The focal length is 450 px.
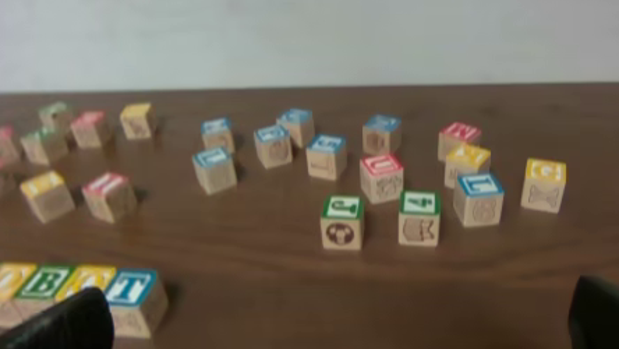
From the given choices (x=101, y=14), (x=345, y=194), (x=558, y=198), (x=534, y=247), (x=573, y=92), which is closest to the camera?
(x=534, y=247)

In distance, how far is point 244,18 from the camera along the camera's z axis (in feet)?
1.953

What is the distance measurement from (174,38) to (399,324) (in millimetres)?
501

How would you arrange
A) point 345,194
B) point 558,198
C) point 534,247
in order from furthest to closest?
1. point 345,194
2. point 558,198
3. point 534,247

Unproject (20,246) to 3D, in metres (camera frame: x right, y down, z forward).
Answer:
(-0.247, 0.061, 0.398)

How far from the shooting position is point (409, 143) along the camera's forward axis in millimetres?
477

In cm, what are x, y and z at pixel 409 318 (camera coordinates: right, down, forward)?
(6.5, 9.3, 29.2)

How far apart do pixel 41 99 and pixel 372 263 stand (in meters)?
0.594

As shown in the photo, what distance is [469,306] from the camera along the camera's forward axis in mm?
295

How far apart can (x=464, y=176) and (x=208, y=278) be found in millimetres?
216

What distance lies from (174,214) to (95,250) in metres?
0.069

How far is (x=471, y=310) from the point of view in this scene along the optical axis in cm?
29.2

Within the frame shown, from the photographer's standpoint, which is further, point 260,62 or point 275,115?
point 260,62

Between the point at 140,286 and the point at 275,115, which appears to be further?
the point at 275,115

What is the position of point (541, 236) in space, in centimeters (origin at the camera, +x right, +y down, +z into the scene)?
(17.9, 4.8, 34.1)

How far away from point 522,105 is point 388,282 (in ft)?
1.075

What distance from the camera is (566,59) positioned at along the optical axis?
1.839 ft

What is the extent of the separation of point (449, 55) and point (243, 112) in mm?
279

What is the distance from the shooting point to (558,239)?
1.102 feet

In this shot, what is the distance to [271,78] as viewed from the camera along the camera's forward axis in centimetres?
63.7

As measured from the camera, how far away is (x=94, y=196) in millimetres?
400

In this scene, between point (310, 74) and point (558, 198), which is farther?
point (310, 74)

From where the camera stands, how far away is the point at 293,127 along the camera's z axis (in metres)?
0.477
